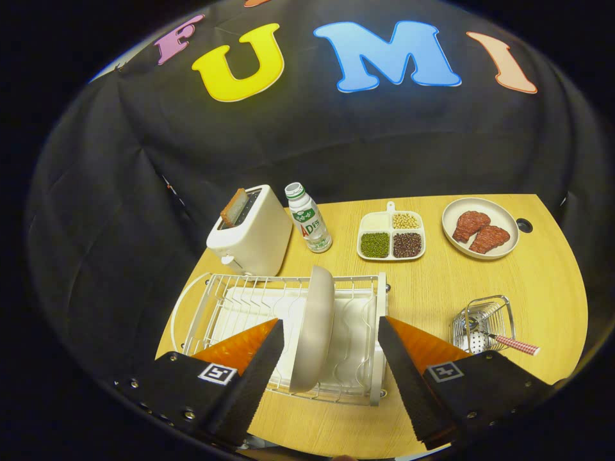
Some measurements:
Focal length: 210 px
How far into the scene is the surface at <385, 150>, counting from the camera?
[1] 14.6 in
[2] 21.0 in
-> [2]
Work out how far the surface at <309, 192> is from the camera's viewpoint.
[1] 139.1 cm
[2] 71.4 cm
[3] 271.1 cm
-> [2]
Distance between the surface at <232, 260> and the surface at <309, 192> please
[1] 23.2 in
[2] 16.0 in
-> [2]
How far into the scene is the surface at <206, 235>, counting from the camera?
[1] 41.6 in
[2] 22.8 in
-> [1]
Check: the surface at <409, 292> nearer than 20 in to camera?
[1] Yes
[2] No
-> [1]
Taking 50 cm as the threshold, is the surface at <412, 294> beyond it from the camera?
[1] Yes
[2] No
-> [2]
